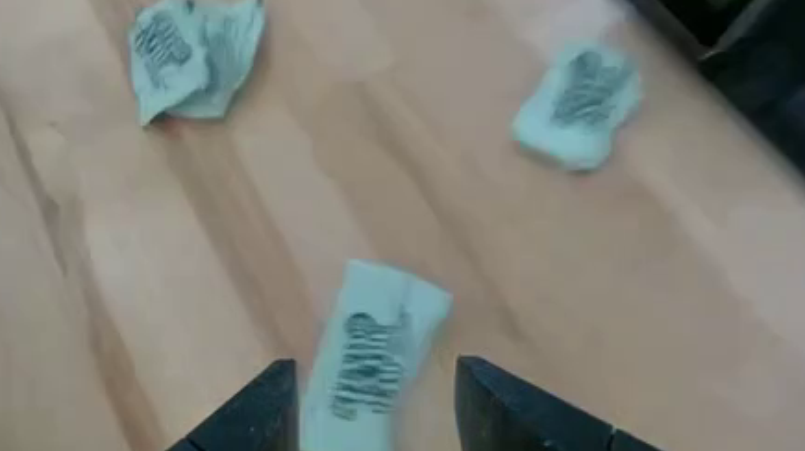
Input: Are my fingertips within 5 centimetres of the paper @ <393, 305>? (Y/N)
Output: N
